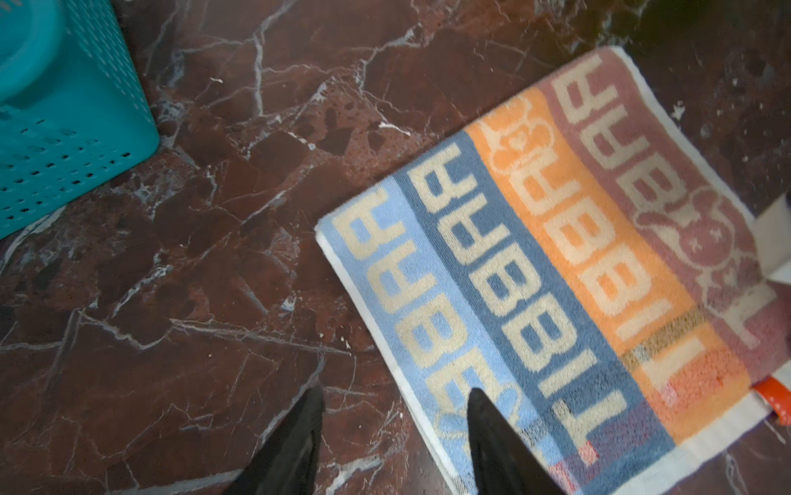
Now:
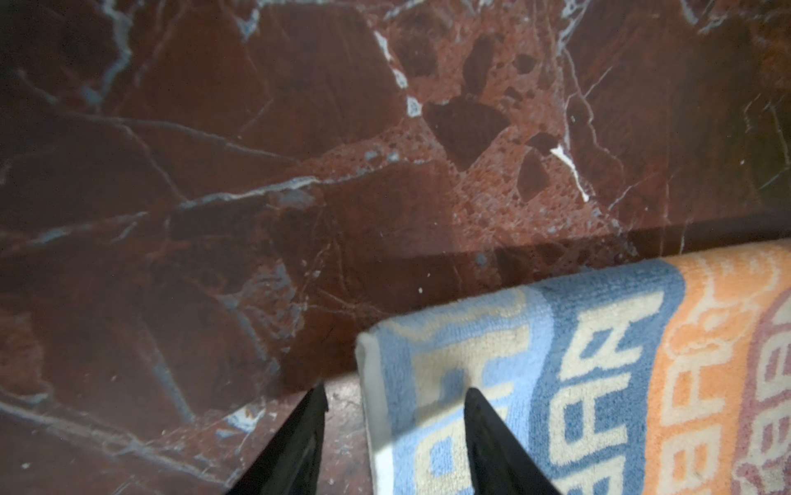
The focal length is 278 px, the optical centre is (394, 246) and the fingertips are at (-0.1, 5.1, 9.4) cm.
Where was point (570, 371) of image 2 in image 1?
[436, 206]
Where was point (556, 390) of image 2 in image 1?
[436, 220]
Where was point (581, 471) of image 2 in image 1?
[488, 262]
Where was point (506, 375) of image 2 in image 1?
[391, 219]
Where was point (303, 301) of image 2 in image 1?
[296, 239]
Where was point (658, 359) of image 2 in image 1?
[495, 178]
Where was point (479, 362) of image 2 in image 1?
[367, 213]
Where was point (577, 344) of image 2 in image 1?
[420, 187]
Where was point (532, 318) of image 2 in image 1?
[382, 184]
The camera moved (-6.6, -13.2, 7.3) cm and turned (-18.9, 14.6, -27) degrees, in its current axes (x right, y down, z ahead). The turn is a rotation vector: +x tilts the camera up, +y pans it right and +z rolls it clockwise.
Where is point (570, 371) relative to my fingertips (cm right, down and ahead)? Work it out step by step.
In image 1: (436, 206)
Lens distortion: small
Corrected for the turn = (436, 206) rotated by (18.9, -14.6, 27) degrees = (405, 118)
Disparity in y = 118 - 371 = -253 px
Pixels from centre = 118 - 246 = -128 px
Depth = (focal length × move down - pixels from centre × move ahead) / disparity = (278 × (-13.2) - (-128) × 7.3) / (-253) = (-3669.6 - (-934.4)) / (-253) = -2735.2 / (-253) = 10.8 cm
Right of the camera ≈ 6.9 cm
Down from the camera ≈ 4.6 cm
From the fingertips = (right, down, depth) - fingertips = (6.9, 4.6, 10.8) - (-0.1, 5.1, 9.4) = (7.0, -0.5, 1.4) cm
Between the fingers? no
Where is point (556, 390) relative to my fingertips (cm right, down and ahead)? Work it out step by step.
In image 1: (436, 220)
Lens distortion: small
Corrected for the turn = (436, 220) rotated by (18.9, -14.6, 27) degrees = (398, 132)
Disparity in y = 132 - 390 = -258 px
Pixels from centre = 132 - 246 = -114 px
Depth = (focal length × move down - pixels from centre × move ahead) / disparity = (278 × (-13.2) - (-114) × 7.3) / (-258) = (-3669.6 - (-832.2)) / (-258) = -2837.4 / (-258) = 11.0 cm
Right of the camera ≈ 6.4 cm
Down from the camera ≈ 5.3 cm
From the fingertips = (right, down, depth) - fingertips = (6.4, 5.3, 11.0) - (-0.1, 5.1, 9.4) = (6.5, 0.2, 1.6) cm
Between the fingers? no
